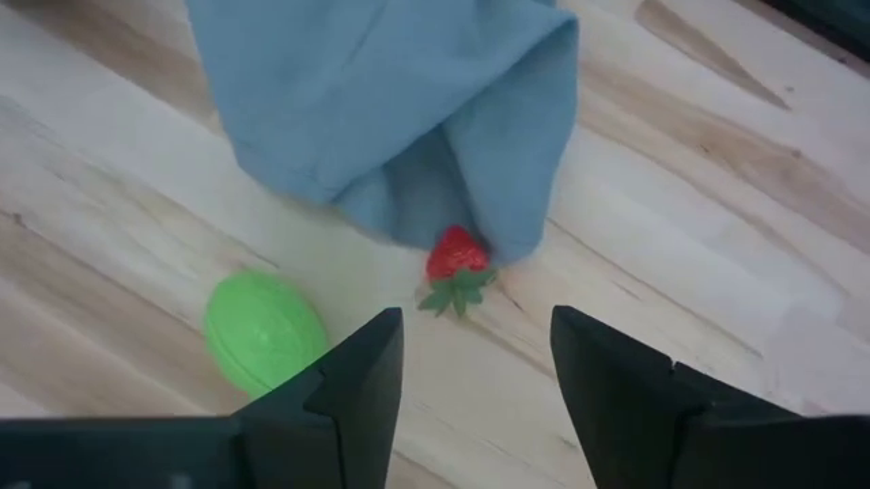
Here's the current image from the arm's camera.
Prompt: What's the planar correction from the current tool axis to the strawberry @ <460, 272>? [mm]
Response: The gripper should go 1 mm right and 31 mm down.

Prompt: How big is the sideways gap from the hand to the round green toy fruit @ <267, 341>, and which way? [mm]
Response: Something like 86 mm left.

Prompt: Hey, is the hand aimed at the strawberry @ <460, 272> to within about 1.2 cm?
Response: no

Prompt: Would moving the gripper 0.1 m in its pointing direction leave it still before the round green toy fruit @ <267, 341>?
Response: no

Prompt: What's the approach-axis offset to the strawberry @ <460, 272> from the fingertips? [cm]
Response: Around 10.2 cm to go.

